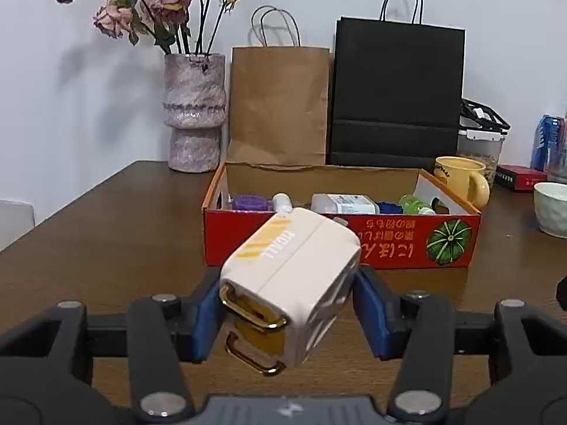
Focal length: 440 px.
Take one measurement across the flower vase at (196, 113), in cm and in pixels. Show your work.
True size ≈ 12.1 cm
Opposite edges: (165, 113), (225, 114)
Size in the image = √((225 - 165)² + (114 - 113)²) = 60 px
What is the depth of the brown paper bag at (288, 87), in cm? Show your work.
True size ≈ 20.4 cm
Opposite edges: (230, 84), (328, 89)
Size in the image = √((328 - 230)² + (89 - 84)²) = 98 px
Distance = focal length × true size / size in the image = 440 × 20.4 / 98 = 91.6 cm
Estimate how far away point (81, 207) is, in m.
0.626
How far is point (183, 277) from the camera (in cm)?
45.1
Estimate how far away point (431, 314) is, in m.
0.093
